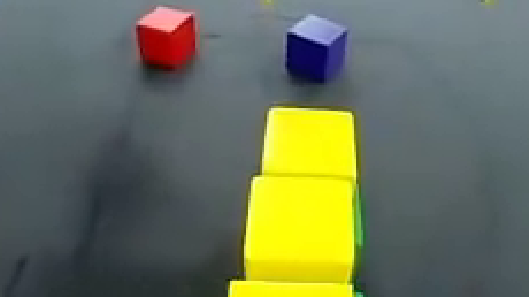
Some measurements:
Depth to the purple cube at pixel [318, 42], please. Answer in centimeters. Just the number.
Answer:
31.1
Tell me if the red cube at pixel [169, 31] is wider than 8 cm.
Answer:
Nope
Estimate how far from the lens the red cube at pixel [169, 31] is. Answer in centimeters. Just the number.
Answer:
31.6
